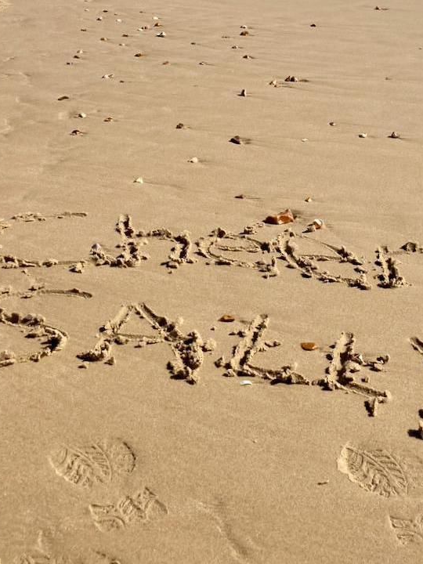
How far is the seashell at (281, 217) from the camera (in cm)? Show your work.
Edge pixels: (264, 223), (294, 214)
True size ≈ 14.8 cm
Size in the image = √((294 − 264)² + (223 − 214)²) = 31 px
Focal length ≈ 700 px
Depth = focal length × true size ÷ size in the image = 700 × 14.8 ÷ 31 = 334.2 cm
